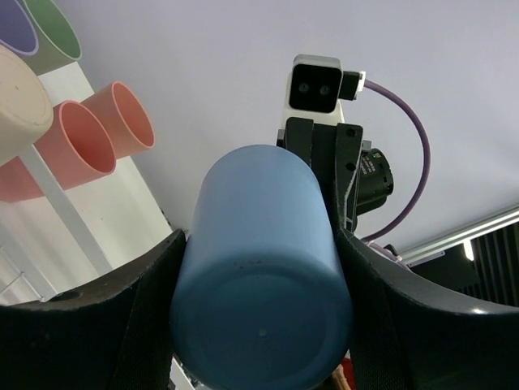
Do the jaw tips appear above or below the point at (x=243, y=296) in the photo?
above
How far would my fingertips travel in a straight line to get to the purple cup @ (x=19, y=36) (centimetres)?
31.0
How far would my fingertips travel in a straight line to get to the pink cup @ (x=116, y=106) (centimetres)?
27.8
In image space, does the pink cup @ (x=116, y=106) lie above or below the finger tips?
above
